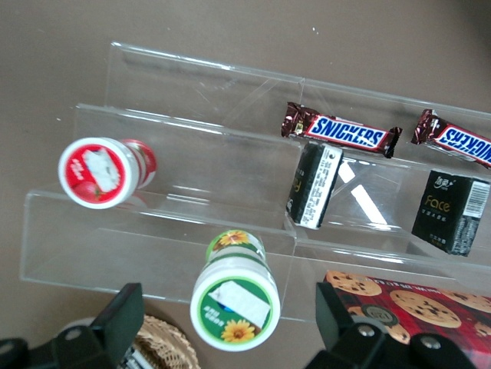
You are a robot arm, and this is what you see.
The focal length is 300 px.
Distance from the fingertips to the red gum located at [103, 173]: 0.13 m.
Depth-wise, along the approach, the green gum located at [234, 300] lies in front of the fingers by 0.02 m.
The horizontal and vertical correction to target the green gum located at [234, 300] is 0.00 m right and 0.02 m down.
